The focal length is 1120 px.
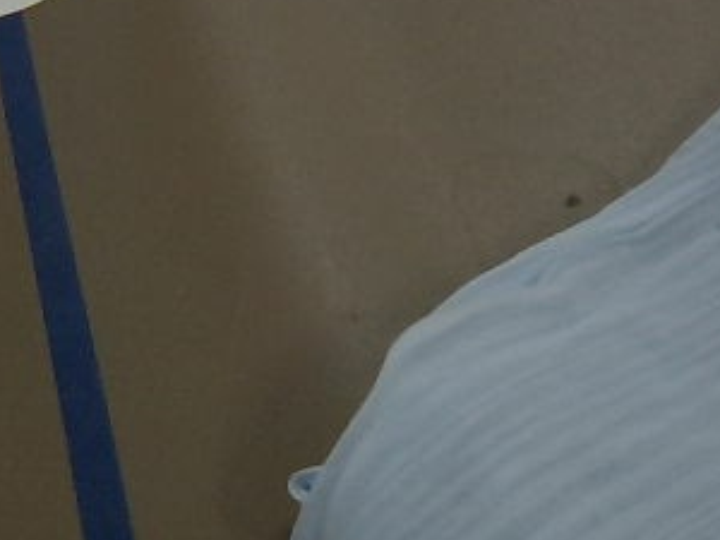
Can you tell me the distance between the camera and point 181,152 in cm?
28.1

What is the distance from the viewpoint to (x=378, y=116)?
286 mm

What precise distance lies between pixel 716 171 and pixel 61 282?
156 mm

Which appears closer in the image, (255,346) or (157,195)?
(255,346)

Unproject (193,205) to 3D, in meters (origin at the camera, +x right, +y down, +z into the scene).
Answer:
(-0.041, -0.016, 0.271)

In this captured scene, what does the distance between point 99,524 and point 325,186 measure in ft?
0.324

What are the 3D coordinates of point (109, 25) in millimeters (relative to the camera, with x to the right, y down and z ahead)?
(-69, -68, 308)

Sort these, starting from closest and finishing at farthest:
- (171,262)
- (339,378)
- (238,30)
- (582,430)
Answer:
(582,430), (339,378), (171,262), (238,30)

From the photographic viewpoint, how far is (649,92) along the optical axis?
0.288 meters

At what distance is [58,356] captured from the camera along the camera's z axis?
0.811ft

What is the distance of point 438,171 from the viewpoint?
0.902ft

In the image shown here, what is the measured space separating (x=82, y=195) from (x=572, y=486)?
140 millimetres

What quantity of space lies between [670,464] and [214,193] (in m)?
0.124

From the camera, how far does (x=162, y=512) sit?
8.80 inches

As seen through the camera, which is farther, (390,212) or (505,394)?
(390,212)

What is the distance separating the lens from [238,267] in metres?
0.259

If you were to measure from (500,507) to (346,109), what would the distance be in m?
0.124

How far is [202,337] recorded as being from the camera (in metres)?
0.249

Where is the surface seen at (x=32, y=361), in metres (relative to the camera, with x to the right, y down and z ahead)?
(-0.074, 0.020, 0.247)

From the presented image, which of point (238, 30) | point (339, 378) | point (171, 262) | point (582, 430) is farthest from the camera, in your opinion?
point (238, 30)

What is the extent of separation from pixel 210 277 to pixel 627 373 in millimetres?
95

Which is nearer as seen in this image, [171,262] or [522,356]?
[522,356]

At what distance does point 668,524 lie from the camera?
0.682 ft
